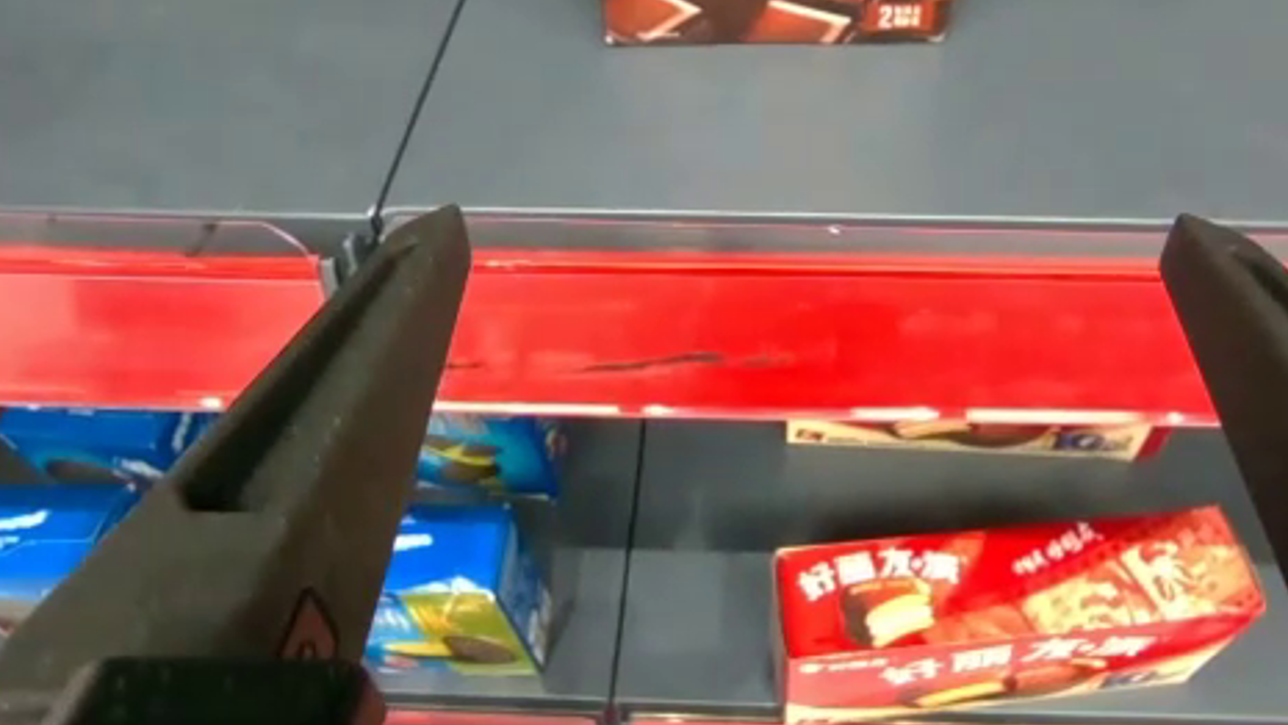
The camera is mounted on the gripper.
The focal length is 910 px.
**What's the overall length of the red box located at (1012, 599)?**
25.0 cm

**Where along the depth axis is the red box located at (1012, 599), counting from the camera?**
46.7 cm

